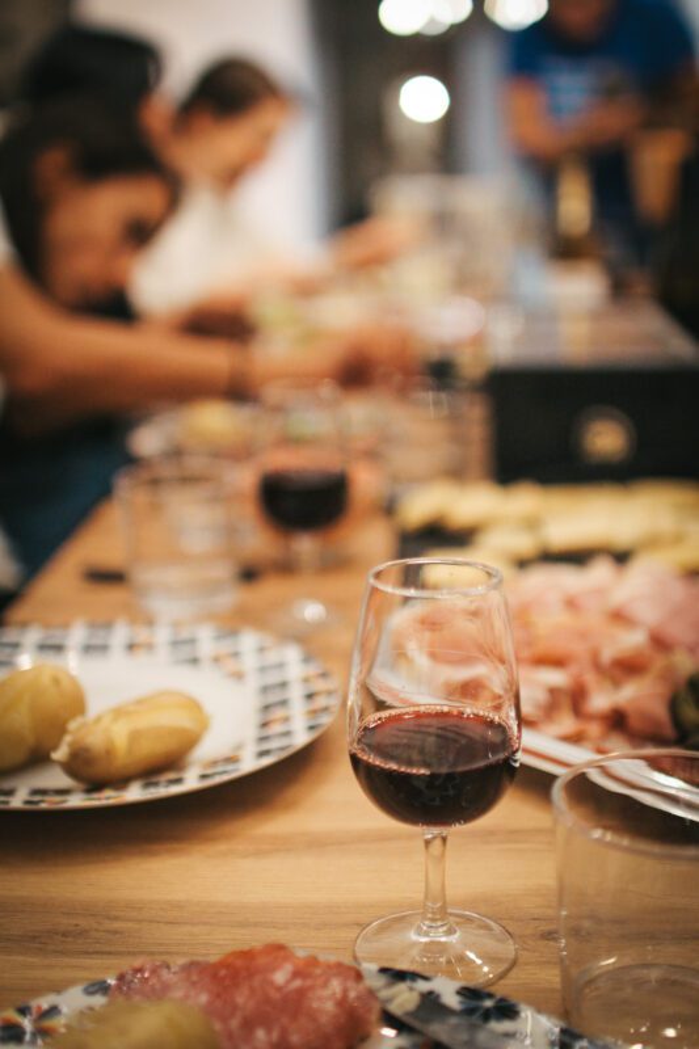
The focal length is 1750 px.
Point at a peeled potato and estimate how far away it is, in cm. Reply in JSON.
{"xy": [131, 738], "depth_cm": 75.7}
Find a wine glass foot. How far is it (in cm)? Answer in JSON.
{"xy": [439, 953], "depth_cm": 66.9}
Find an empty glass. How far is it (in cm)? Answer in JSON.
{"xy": [179, 536], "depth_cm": 114.9}
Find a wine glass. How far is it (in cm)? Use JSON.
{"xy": [434, 742], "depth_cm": 65.8}
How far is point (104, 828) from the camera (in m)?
0.77
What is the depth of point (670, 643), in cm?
85.9
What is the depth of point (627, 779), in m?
0.64
